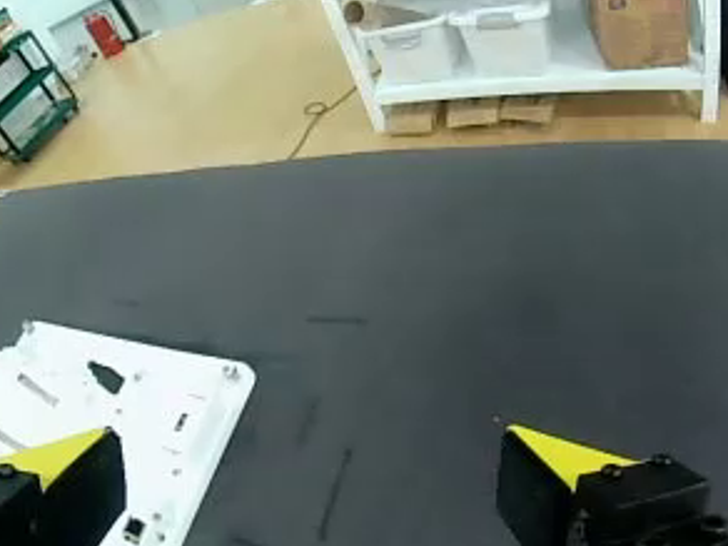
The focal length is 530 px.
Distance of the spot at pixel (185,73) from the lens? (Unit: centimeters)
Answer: about 261.0 centimeters
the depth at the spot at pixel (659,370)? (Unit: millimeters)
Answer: about 264 millimeters
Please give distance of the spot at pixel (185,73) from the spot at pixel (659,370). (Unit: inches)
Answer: about 111.9 inches
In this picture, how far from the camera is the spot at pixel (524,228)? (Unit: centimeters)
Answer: about 36.5 centimeters
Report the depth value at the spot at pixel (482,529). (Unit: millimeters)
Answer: about 246 millimeters
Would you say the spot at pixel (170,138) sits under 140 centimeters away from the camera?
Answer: no
